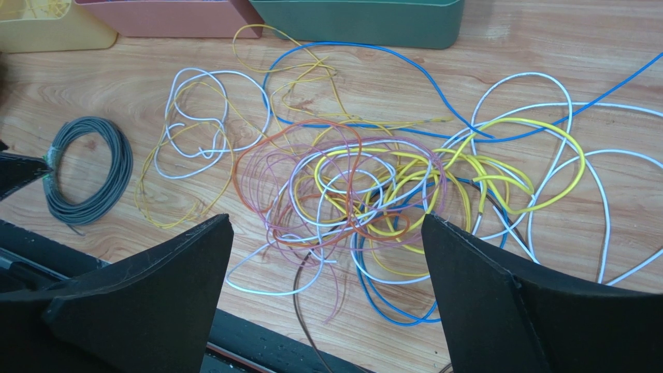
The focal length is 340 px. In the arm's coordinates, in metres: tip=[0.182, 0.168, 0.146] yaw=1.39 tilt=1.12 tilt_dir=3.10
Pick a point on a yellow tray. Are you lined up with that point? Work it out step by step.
Yellow tray: at (44, 25)
Going straight down, the gripper lands at: (366, 239)
Gap right in the picture ~ -0.351 m
Gap up in the picture ~ 0.241 m
Picture right, in the arm's axes = (cos(yaw), sin(yaw)) = (cos(1.39), sin(1.39)) = (0.180, 0.984)
Picture up, in the arm's axes = (-sin(yaw), cos(yaw)) = (-0.984, 0.180)
Move = gap right * picture right + gap up * picture up = -0.351 * (0.180, 0.984) + 0.241 * (-0.984, 0.180) = (-0.300, -0.302) m
Target = tip + move = (0.182, 0.168) + (-0.300, -0.302) = (-0.118, -0.134) m
Distance to move = sqrt((-0.300)**2 + (-0.302)**2) = 0.426 m
Lined up (within 0.02 m)? 0.426 >= 0.02, so no
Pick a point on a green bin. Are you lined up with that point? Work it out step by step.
Green bin: at (417, 24)
Going straight down, the gripper lands at: (366, 239)
Gap right in the picture ~ 0.047 m
Gap up in the picture ~ 0.164 m
Picture right, in the arm's axes = (cos(yaw), sin(yaw)) = (cos(1.39), sin(1.39)) = (0.180, 0.984)
Picture up, in the arm's axes = (-sin(yaw), cos(yaw)) = (-0.984, 0.180)
Move = gap right * picture right + gap up * picture up = 0.047 * (0.180, 0.984) + 0.164 * (-0.984, 0.180) = (-0.153, 0.076) m
Target = tip + move = (0.182, 0.168) + (-0.153, 0.076) = (0.029, 0.244) m
Distance to move = sqrt((-0.153)**2 + 0.076**2) = 0.171 m
Lined up (within 0.02 m)? 0.171 >= 0.02, so no
